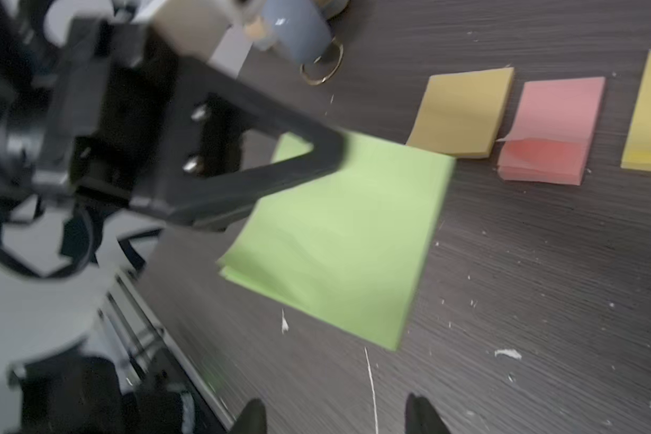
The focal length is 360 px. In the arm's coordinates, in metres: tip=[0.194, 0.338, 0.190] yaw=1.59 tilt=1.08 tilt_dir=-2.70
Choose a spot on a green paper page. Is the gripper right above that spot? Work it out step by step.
Green paper page: pixel (331, 247)
Spot straight below the gripper: (517, 409)
Gap right in the picture: about -0.021 m
Gap up in the picture: about 0.054 m
Picture right, in the arm's axes = (cos(yaw), sin(yaw)) = (cos(1.59), sin(1.59)) = (-0.019, 1.000)
Picture up, in the arm's axes = (-sin(yaw), cos(yaw)) = (-1.000, -0.019)
Move = gap right * picture right + gap up * picture up = -0.021 * (-0.019, 1.000) + 0.054 * (-1.000, -0.019) = (-0.054, -0.022) m
Target = tip + move = (0.194, 0.338) + (-0.054, -0.022) = (0.140, 0.316) m
Length of the move = sqrt((-0.054)^2 + (-0.022)^2) = 0.058 m
Lined up (within 0.02 m)? 0.058 >= 0.02, so no
